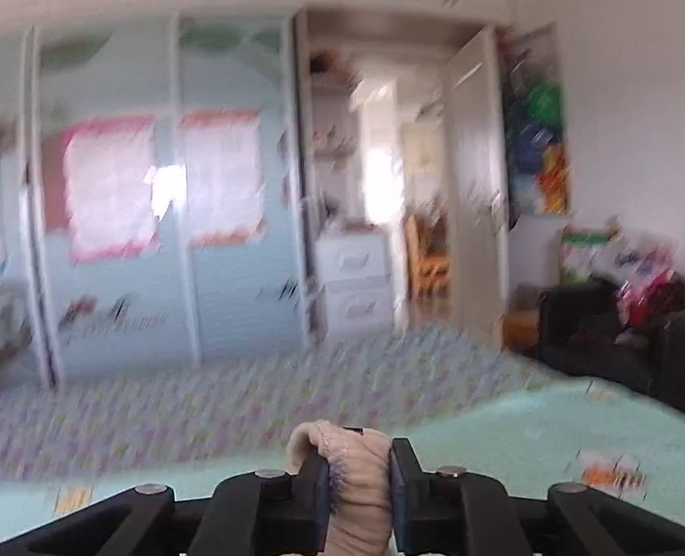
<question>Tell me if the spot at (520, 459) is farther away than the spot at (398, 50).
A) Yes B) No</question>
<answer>B</answer>
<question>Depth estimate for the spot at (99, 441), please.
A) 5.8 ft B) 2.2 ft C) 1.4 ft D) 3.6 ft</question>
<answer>D</answer>
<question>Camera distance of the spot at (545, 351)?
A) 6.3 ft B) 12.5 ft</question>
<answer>A</answer>
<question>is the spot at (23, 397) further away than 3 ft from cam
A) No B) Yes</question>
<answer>B</answer>
